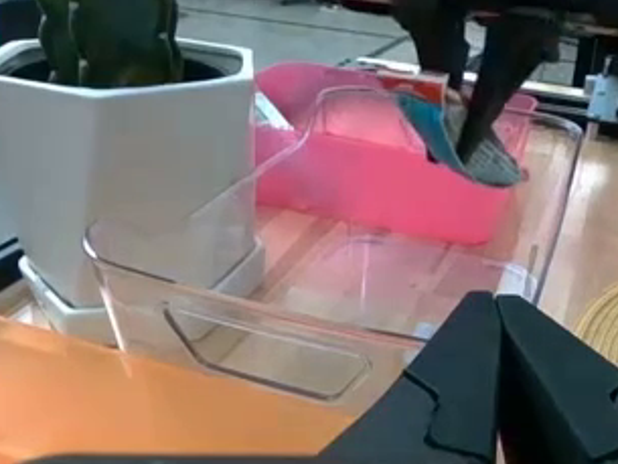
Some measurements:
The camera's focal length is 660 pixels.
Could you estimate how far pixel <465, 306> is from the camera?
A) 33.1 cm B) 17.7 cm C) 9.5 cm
C)
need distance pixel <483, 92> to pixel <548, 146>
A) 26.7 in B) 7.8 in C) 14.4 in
C)
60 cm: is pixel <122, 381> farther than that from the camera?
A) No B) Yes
A)
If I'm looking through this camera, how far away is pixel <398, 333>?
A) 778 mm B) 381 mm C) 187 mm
B)
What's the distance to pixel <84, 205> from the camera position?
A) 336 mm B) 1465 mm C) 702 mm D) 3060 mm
A)
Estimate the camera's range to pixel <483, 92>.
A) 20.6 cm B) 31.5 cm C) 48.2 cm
B)
